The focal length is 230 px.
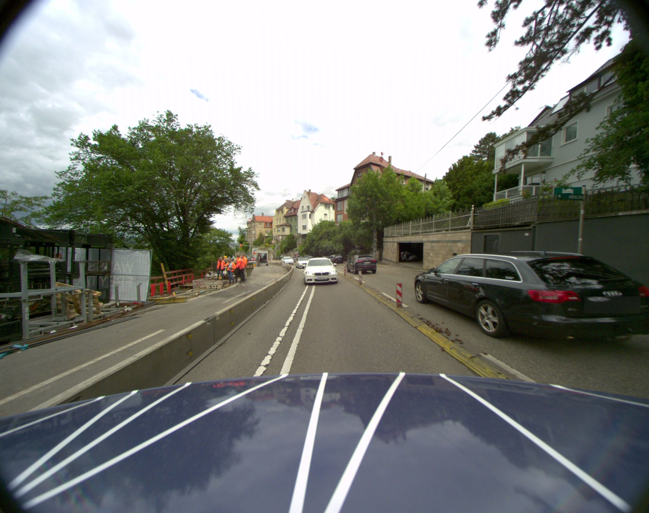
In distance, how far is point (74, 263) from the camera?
782 centimetres

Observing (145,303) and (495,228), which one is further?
(495,228)

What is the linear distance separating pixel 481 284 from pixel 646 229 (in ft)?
12.9

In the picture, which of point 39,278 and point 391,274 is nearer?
point 39,278

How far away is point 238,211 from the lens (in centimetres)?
2447

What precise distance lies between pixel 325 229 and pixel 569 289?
1907 inches

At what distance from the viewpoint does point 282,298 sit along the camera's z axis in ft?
30.7

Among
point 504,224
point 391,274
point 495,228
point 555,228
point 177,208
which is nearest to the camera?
point 555,228

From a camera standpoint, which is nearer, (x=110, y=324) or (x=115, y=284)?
(x=110, y=324)

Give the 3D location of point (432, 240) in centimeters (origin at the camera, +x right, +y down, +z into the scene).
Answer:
(767, -134, 1641)

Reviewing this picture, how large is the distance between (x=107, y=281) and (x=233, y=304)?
427cm

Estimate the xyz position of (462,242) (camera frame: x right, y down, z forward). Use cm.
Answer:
(778, -96, 1298)

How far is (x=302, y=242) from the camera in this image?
7613 centimetres

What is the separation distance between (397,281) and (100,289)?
12758 mm

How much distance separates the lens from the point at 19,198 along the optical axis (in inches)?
420

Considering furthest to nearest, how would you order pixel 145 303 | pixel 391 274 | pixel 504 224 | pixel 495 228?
pixel 391 274
pixel 495 228
pixel 504 224
pixel 145 303

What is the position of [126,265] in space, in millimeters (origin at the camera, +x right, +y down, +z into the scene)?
(-6914, 221, 7920)

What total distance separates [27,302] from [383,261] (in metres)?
27.9

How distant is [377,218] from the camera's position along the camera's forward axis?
1235 inches

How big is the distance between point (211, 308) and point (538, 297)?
8.43 meters

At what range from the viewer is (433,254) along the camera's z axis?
16361 mm

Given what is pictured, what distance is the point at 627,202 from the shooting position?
7172 mm

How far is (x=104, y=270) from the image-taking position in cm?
786
